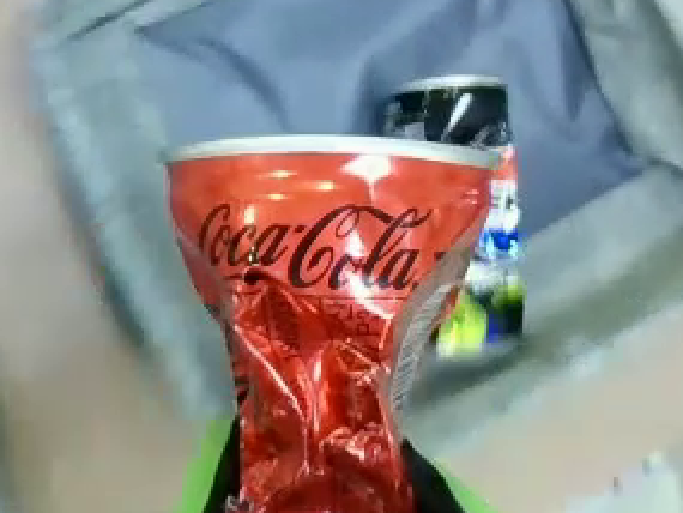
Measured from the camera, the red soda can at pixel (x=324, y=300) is 13.4 cm away.
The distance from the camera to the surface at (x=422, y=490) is 13.8 cm.
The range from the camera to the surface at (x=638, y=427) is 44.3 cm.
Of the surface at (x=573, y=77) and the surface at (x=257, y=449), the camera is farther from the surface at (x=573, y=77).
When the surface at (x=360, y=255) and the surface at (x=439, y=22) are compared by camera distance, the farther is the surface at (x=439, y=22).
